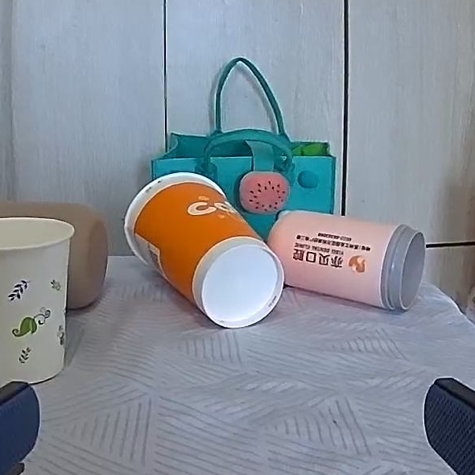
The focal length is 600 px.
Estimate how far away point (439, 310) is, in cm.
42.6
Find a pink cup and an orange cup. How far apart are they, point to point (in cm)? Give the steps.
Pink cup: at (342, 259), depth ≈ 42.0 cm
Orange cup: at (199, 245), depth ≈ 39.3 cm
Gap across the image ≈ 10.0 cm
Depth gap = 42.0 - 39.3 = 2.7 cm
Total distance = √(gap across the image² + depth gap²) = √(10.0² + 2.7²) = 10.4 cm
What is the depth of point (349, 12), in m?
1.10
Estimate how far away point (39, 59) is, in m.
1.04
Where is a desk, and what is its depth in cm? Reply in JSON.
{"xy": [223, 415], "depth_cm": 28.8}
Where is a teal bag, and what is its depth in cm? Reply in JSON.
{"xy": [249, 165], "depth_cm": 94.5}
